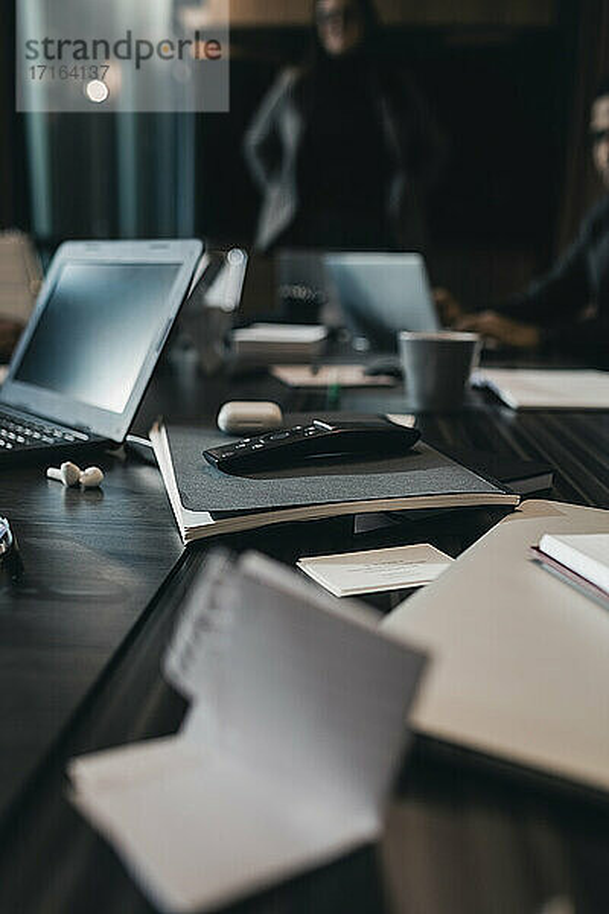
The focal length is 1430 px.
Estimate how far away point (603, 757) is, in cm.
70.7
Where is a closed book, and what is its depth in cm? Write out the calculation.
Location: (306, 485)
Edge pixels: (166, 485), (516, 497)
Size in pixels = sqrt((516 - 166)^2 + (497 - 485)^2) = 350 px
Real size: about 24.2 cm
Distance from the camera = focal length * real size / size in pixels = 1430 * 24.2 / 350 = 98.9 cm
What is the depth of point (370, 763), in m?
0.67
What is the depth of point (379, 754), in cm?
66.8
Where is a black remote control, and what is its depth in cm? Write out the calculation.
Location: (312, 445)
Edge pixels: (204, 457), (419, 431)
Size in pixels = sqrt((419 - 204)^2 + (457 - 431)^2) = 217 px
Real size: about 15.9 cm
Distance from the camera = focal length * real size / size in pixels = 1430 * 15.9 / 217 = 104.8 cm
